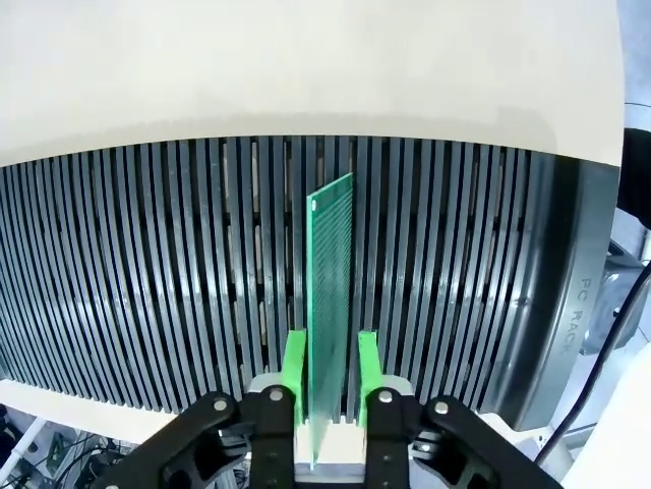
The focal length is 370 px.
[request] How far apart are pixel (156,39) and pixel (551,364) in real space, point to point? No need to be exact.
[reply] roughly 30cm
[request] How far apart are pixel (332,24) and pixel (631,236) in real space, point to point? No need to be exact.
[reply] roughly 161cm
[request] How far apart are pixel (111,93) and pixel (549,144) in real space, point to point? No need to be exact.
[reply] roughly 27cm
